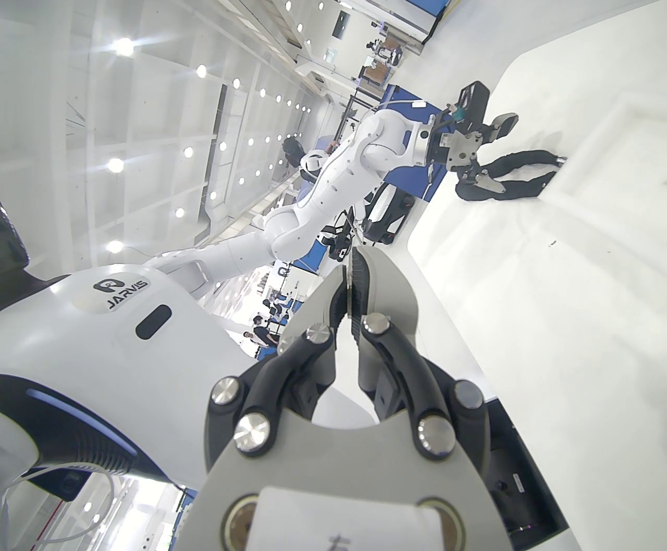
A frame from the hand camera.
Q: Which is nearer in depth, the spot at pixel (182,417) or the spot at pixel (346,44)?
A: spot at pixel (182,417)
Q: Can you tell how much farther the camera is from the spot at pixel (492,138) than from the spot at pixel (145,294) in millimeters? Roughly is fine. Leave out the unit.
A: 62
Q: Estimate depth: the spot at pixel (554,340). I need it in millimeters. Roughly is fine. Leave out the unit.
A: 287
